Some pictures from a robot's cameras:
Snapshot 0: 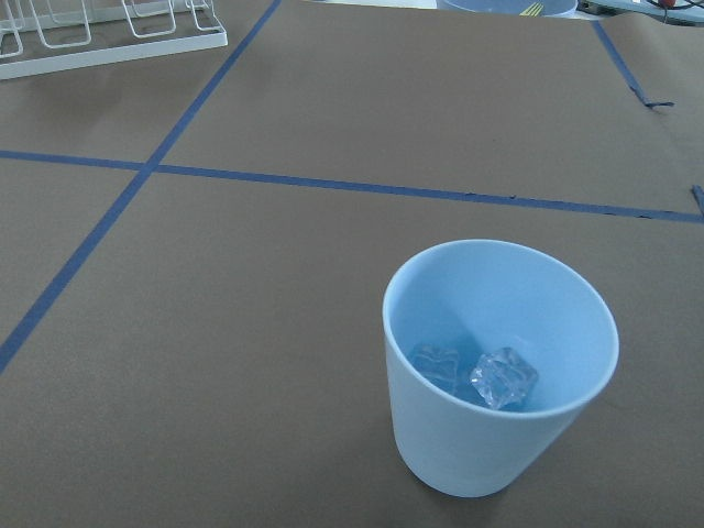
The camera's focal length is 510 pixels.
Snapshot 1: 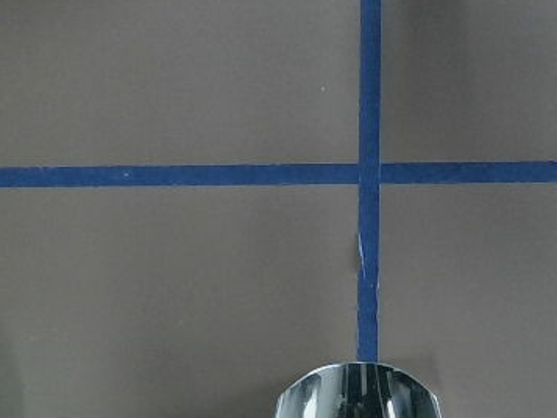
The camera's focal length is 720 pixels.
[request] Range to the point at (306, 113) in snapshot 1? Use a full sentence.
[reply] The point at (306, 113) in snapshot 1 has a depth from the camera of 0.353 m.
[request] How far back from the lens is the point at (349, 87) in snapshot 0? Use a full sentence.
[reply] The distance between the lens and the point at (349, 87) in snapshot 0 is 0.489 m.
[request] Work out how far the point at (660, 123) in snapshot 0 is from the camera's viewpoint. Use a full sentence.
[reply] Measured from the camera, the point at (660, 123) in snapshot 0 is 0.447 m away.
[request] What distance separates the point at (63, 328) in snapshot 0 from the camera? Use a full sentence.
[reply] The camera is separated from the point at (63, 328) in snapshot 0 by 0.274 m.
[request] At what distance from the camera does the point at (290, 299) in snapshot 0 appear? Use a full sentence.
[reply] The distance between the camera and the point at (290, 299) in snapshot 0 comes out to 0.291 m.
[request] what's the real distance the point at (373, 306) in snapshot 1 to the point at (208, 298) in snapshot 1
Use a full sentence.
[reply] Between the point at (373, 306) in snapshot 1 and the point at (208, 298) in snapshot 1, the distance is 0.080 m.
